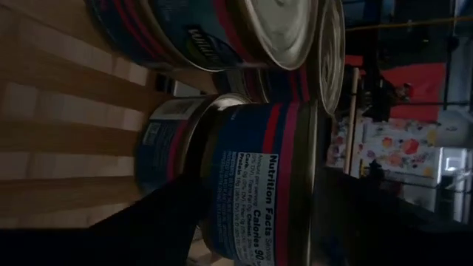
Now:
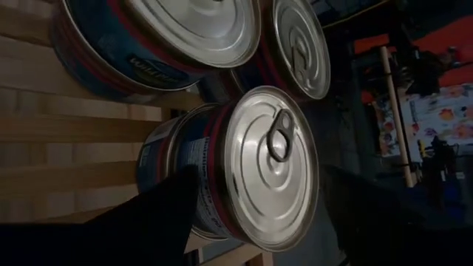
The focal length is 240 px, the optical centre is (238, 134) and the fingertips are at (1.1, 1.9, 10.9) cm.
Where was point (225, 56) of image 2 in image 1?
[283, 56]
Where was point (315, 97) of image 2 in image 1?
[327, 111]
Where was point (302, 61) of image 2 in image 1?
[325, 73]
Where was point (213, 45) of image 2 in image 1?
[277, 42]
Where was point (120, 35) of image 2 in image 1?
[197, 1]
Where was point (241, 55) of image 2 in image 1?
[292, 58]
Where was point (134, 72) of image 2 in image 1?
[184, 42]
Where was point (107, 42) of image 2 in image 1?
[172, 1]
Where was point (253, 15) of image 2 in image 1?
[307, 21]
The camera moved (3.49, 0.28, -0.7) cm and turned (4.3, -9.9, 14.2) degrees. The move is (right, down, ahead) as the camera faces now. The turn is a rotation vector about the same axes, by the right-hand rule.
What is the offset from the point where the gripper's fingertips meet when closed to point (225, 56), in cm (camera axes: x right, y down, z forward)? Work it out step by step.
In image 1: (283, 56)
Lens distortion: small
With the camera's turn undone = (283, 56) rotated by (-4.3, 9.9, -14.2) degrees = (307, 59)
Parallax in x = 307 - 225 = 82 px
Pixels from centre = 307 - 238 = 69 px
Depth = (focal length · move right - pixels from centre · move ahead) / parallax = (240 · 3.49 - 69 · (-0.7)) / 82 = (837.6 - (-48.3)) / 82 = 885.9 / 82 = 10.8 cm
Right of the camera = (x - centre x) · depth / focal length = (225 - 238) · 10.8 / 240 = -0.6 cm
Down from the camera = (y - centre y) · depth / focal length = (56 - 134) · 10.8 / 240 = -3.5 cm
From the fingertips = (right, down, depth) - fingertips = (-0.6, -3.5, 10.8) - (1.1, 1.9, 10.9) = (-1.7, -5.4, -0.1) cm
Would the fingertips close on that exact spot? no
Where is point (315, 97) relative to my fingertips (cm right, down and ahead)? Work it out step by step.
In image 1: (327, 111)
Lens distortion: small
With the camera's turn undone = (327, 111) rotated by (-4.3, 9.9, -14.2) degrees = (369, 100)
Parallax in x = 369 - 315 = 54 px
Pixels from centre = 369 - 238 = 131 px
Depth = (focal length · move right - pixels from centre · move ahead) / parallax = (240 · 3.49 - 131 · (-0.7)) / 54 = (837.6 - (-91.7)) / 54 = 929.3 / 54 = 17.2 cm
Right of the camera = (x - centre x) · depth / focal length = (315 - 238) · 17.2 / 240 = 5.5 cm
Down from the camera = (y - centre y) · depth / focal length = (97 - 134) · 17.2 / 240 = -2.7 cm
From the fingertips = (right, down, depth) - fingertips = (5.5, -2.7, 17.2) - (1.1, 1.9, 10.9) = (4.4, -4.6, 6.3) cm
Would the fingertips close on that exact spot? no
